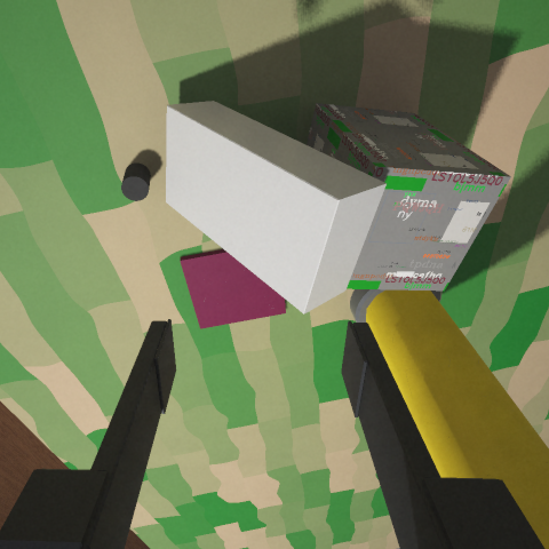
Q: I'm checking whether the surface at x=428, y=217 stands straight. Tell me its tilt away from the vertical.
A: ~90 deg
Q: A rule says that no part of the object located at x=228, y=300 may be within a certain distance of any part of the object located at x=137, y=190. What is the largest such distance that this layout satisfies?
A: ~7.5 cm
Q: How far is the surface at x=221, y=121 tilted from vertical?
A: ~0 deg
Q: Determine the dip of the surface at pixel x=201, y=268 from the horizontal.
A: ~0 deg
